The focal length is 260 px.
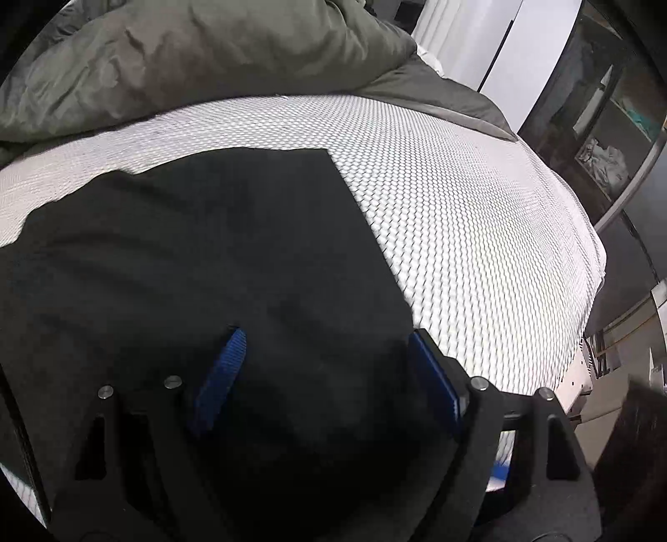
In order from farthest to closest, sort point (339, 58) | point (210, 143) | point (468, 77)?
point (468, 77)
point (339, 58)
point (210, 143)

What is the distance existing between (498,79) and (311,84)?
194.1 centimetres

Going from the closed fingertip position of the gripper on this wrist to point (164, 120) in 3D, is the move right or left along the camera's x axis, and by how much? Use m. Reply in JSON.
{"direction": "left", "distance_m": 0.266}

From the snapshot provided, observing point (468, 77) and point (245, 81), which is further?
point (468, 77)

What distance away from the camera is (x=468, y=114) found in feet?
1.72

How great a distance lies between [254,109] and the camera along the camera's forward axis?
348 mm

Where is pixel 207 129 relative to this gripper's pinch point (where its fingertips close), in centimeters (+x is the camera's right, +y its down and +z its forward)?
(-17.2, -22.9, 16.9)

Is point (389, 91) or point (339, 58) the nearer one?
point (339, 58)

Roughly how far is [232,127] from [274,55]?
0.16m

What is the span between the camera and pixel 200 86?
1.014 feet

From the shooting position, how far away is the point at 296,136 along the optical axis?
31.3cm

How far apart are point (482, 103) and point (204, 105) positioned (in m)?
0.74

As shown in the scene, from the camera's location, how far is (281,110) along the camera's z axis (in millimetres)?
360

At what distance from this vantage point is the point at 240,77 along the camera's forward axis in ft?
1.08

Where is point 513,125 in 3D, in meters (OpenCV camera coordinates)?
(1.470, -1.106, 1.388)

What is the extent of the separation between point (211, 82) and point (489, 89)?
2.08m

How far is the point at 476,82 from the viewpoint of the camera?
137.7 cm

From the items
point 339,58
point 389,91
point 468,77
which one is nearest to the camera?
point 339,58

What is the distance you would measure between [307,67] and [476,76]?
6.314 ft

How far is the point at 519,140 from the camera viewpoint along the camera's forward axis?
623mm

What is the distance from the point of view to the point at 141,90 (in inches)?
10.09

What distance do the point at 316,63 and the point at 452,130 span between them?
1.096 feet

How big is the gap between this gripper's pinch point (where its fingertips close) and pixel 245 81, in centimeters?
43.1

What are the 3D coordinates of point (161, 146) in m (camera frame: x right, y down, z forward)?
(-0.224, -0.161, 0.265)

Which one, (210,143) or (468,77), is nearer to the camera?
(210,143)

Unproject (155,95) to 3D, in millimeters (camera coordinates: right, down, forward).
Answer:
(-285, -282, 279)
